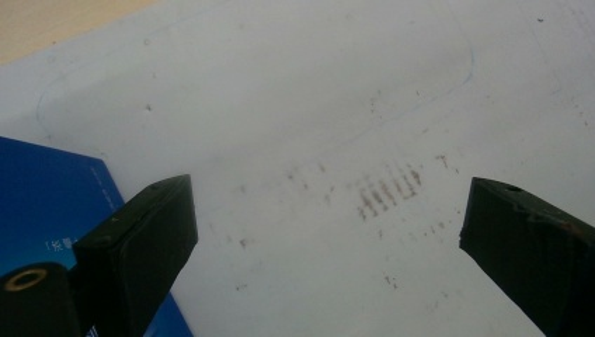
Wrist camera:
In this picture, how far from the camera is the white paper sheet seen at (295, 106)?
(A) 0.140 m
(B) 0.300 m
B
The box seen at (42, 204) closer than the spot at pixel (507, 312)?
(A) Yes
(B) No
A
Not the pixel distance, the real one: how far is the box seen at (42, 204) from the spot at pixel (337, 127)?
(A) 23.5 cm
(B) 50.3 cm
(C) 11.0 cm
A
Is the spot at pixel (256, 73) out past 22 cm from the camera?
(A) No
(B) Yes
B
